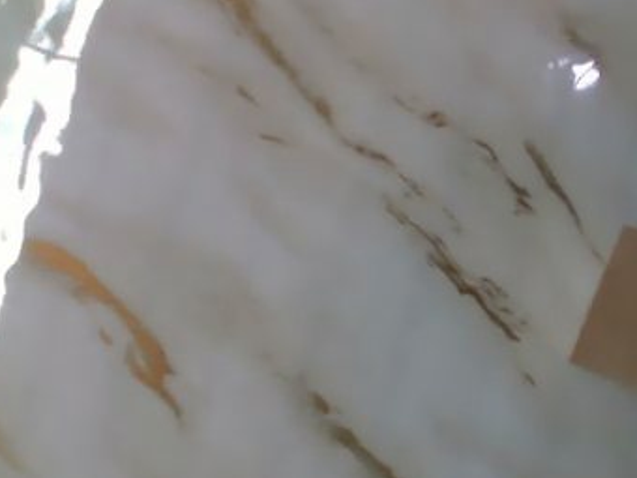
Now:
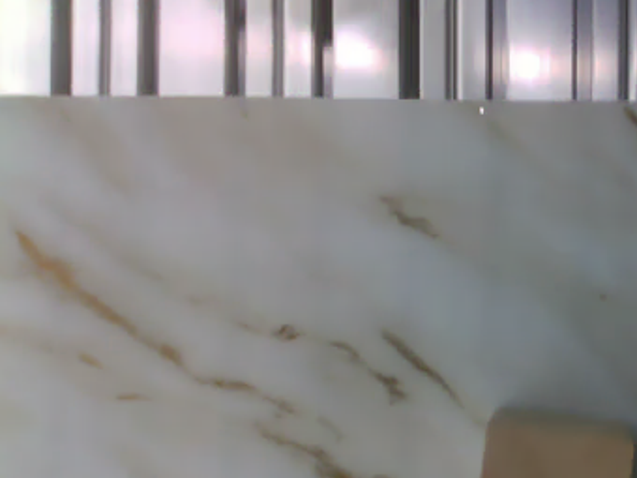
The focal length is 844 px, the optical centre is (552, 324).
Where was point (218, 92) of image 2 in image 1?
out of view
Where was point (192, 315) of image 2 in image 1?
[352, 78]
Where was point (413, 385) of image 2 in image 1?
[541, 201]
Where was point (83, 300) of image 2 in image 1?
[254, 37]
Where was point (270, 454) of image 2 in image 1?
[389, 229]
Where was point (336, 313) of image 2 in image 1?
[487, 113]
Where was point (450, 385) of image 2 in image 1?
[578, 210]
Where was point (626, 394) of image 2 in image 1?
out of view
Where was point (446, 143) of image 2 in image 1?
out of view
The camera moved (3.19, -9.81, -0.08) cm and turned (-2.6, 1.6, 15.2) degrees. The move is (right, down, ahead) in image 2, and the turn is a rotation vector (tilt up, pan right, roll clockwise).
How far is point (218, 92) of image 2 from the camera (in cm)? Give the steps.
Match in image 1: out of view, so can't triangulate
Depth by eye ≈ 39.2 cm
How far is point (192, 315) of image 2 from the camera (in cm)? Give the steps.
Match in image 1: (352, 78)
Lens distortion: small
Without the rotation = (352, 78) rotated by (2.6, -1.6, -15.2) degrees = (260, 100)
Parallax in y = 100 − 315 = -215 px
Pixels from centre = 100 − 324 = -224 px
Depth = (focal length × move down − pixels from centre × move ahead) ÷ parallax = (844 × (-9.81) − (-224) × (-0.08)) ÷ (-215) = (-8279.64 − 17.92) ÷ (-215) = -8297.56 ÷ (-215) = 38.6 cm
